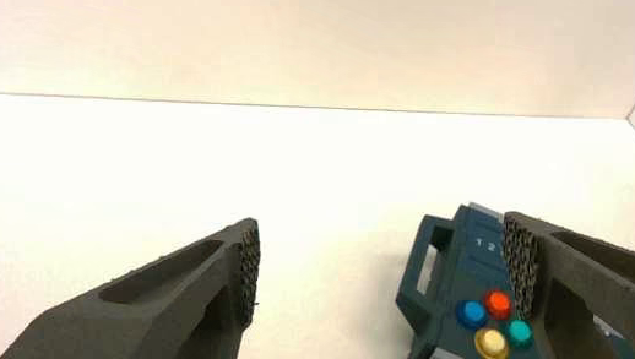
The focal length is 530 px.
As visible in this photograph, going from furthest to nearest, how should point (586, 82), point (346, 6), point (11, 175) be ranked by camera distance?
point (586, 82), point (346, 6), point (11, 175)

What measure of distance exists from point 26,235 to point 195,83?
1.018 ft

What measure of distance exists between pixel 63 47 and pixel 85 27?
43mm

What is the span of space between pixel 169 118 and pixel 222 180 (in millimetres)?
143

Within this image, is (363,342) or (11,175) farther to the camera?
(11,175)

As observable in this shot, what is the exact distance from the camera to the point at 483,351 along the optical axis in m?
0.499

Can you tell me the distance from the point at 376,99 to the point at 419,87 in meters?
0.074

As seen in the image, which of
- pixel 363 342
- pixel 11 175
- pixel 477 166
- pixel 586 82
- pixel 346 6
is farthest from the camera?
pixel 586 82

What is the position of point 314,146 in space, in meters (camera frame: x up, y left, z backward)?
(0.050, 0.004, -0.796)

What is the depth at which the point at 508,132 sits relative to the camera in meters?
0.916

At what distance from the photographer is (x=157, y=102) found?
80.0 cm

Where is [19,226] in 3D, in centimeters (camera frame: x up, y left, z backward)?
(-5.1, 33.0, -60.8)

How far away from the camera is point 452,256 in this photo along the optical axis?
57.7 centimetres

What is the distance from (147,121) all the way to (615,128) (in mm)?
858

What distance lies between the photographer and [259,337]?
568 mm

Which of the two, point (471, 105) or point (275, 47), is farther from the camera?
point (471, 105)

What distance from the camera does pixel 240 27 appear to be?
0.738 m

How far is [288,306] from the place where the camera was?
59.9 centimetres

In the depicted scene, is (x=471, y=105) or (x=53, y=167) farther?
(x=471, y=105)

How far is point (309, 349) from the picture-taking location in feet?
1.864

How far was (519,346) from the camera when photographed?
0.512 meters

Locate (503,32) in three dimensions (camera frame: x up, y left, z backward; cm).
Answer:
(23.6, -29.7, -82.1)

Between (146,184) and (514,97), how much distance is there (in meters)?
0.635
